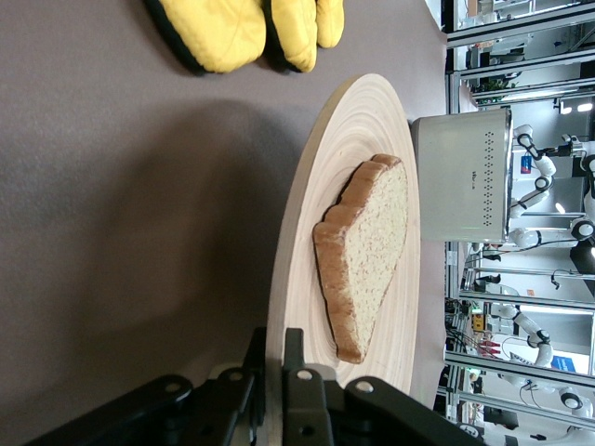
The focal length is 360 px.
Q1. what is distance of the bread to the camera
Not visible? Then just say absent.
A1. About 23.3 cm.

Q2. Compared with the point at (320,82), is the point at (97,242) farther from the camera? Reply YES or NO.
A2. NO.

Q3. Let me know the depth of the point at (278,333).
A3. About 13.5 cm.

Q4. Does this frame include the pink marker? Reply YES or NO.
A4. NO.

